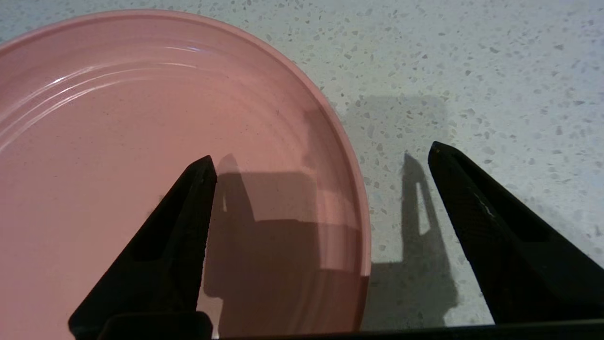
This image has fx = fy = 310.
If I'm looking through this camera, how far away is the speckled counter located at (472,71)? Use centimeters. 15.8 cm
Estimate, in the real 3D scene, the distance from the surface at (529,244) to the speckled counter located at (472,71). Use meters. 0.107 m
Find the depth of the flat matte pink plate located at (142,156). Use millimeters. 148 mm
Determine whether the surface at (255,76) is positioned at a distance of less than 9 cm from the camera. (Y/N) N
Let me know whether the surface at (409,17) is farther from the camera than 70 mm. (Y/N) Y
